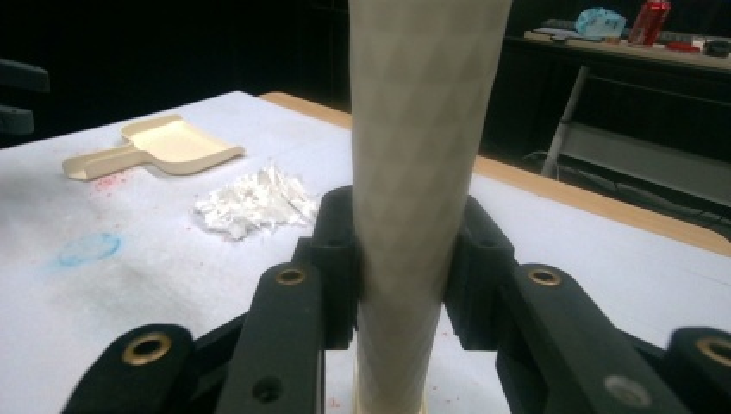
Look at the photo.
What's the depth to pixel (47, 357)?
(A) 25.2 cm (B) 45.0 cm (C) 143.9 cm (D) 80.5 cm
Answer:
(A) 25.2 cm
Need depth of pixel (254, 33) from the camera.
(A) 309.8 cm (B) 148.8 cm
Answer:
(B) 148.8 cm
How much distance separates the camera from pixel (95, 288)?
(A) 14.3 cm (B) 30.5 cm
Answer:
(B) 30.5 cm
